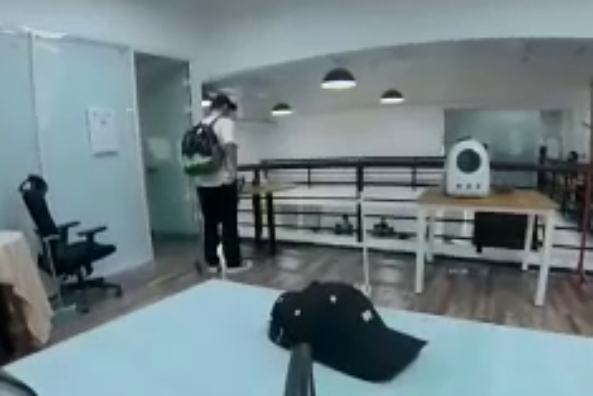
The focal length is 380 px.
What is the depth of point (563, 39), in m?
2.693
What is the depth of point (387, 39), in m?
3.404
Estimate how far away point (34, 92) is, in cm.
270.0
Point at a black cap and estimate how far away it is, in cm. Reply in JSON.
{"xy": [344, 331], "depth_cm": 57.4}
